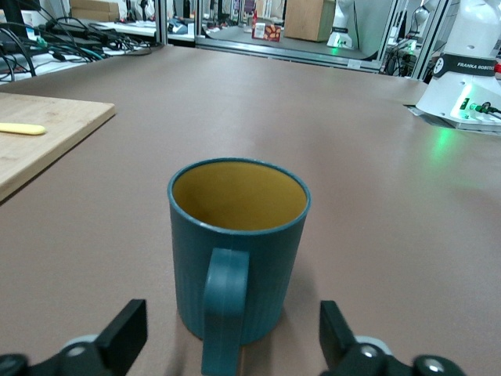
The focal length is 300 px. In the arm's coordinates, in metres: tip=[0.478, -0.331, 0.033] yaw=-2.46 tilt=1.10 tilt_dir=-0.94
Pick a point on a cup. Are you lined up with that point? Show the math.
Cup: at (266, 251)
Spot straight below the gripper: (233, 306)
Error right in the picture ≈ 0.014 m
Error up in the picture ≈ 0.005 m
Picture right, in the arm's axes = (cos(yaw), sin(yaw)) = (cos(-2.46), sin(-2.46)) = (-0.777, -0.630)
Picture up, in the arm's axes = (-sin(yaw), cos(yaw)) = (0.630, -0.777)
Move = error right * picture right + error up * picture up = 0.014 * (-0.777, -0.630) + 0.005 * (0.630, -0.777) = (-0.008, -0.013) m
Goal = tip + move = (0.478, -0.331) + (-0.008, -0.013) = (0.470, -0.344) m
Distance to move = sqrt((-0.008)^2 + (-0.013)^2) = 0.015 m
Lined up (within 0.02 m)? 0.015 < 0.02, so yes
